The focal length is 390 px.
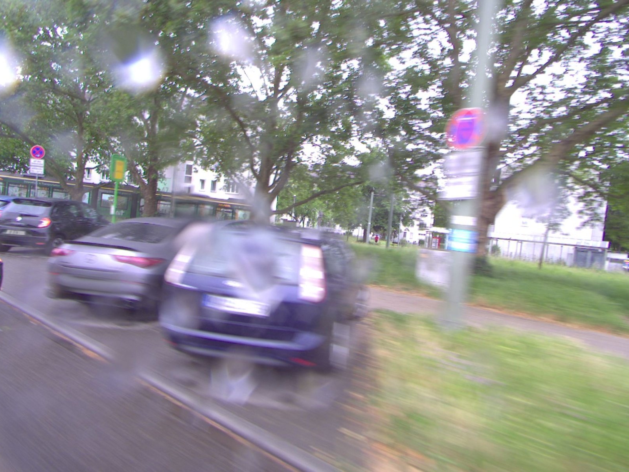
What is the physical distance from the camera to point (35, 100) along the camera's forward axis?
28.4m

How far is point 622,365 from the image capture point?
4.51 metres

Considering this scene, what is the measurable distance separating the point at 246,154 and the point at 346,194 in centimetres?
970

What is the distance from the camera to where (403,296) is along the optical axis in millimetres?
9276

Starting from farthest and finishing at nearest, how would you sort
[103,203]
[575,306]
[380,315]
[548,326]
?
[103,203], [575,306], [548,326], [380,315]

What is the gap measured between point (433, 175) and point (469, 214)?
12486 mm

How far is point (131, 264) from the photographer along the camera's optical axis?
531cm

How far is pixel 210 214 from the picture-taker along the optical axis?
37.7 meters

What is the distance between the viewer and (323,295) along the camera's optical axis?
358 cm

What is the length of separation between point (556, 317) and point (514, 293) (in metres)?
1.28

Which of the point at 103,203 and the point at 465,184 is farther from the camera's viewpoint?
the point at 103,203

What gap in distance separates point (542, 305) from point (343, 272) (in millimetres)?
5877

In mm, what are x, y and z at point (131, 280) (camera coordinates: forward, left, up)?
(5239, 2385, -561)

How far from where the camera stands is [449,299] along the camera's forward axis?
9280 mm

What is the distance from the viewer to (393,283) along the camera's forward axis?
10342 millimetres

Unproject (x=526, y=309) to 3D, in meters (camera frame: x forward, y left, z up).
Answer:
(8.27, -4.69, -1.56)

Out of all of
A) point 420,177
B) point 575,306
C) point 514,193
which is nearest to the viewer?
point 575,306

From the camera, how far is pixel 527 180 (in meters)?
11.6

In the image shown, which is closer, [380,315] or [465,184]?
[465,184]

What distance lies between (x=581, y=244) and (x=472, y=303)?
38.3 meters

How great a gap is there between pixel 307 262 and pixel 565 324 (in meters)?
6.67

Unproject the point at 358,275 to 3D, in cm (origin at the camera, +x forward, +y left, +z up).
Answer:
(566, -65, -55)

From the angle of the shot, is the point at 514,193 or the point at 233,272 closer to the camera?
the point at 233,272
